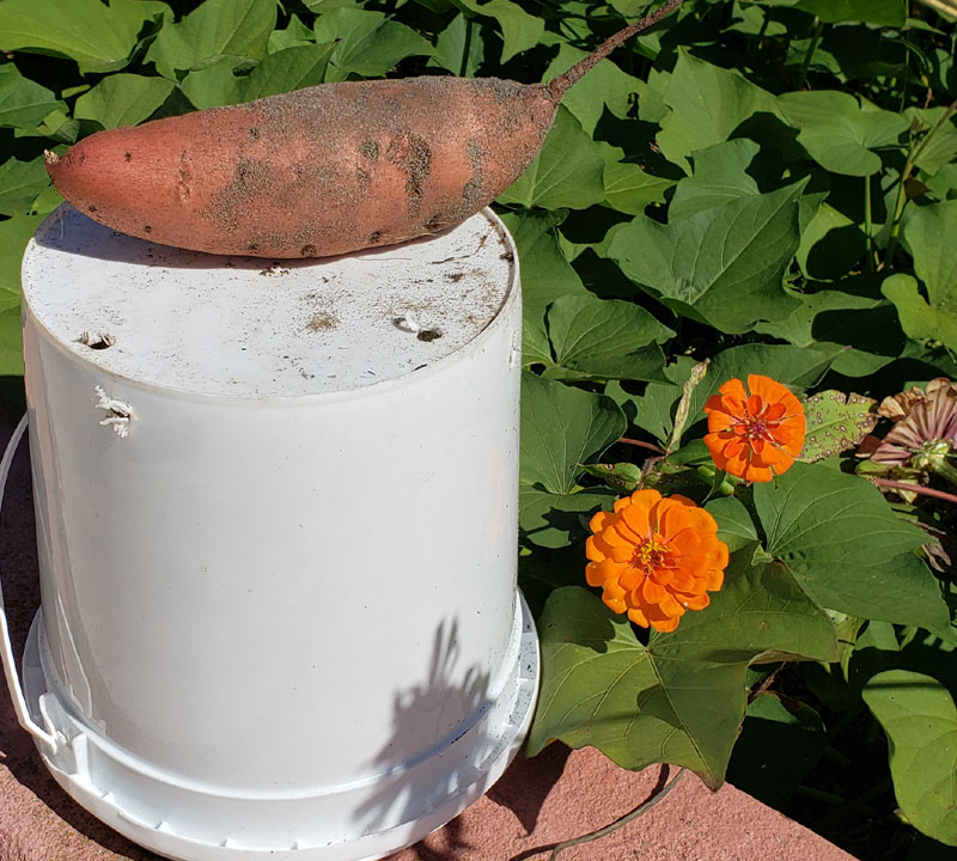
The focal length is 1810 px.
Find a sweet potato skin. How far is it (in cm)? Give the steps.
Position in the image: (312, 166)
Edge pixels: (65, 195), (542, 138)
Apparent size = √((542 − 65)² + (195 − 138)²) = 480 px
Actual size ≈ 19.7 cm
Distance = focal length × actual size ÷ apparent size = 1810 × 19.7 ÷ 480 = 74.3 cm
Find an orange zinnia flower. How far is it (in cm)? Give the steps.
Position in the image: (656, 557)
Edge pixels: (590, 537), (723, 580)
Apparent size = √((723 − 590)² + (580 − 537)²) = 140 px
Actual size ≈ 6.4 cm
Distance = focal length × actual size ÷ apparent size = 1810 × 6.4 ÷ 140 = 82.7 cm
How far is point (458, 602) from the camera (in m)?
0.782
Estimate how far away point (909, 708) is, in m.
0.907
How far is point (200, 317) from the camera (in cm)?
72.3
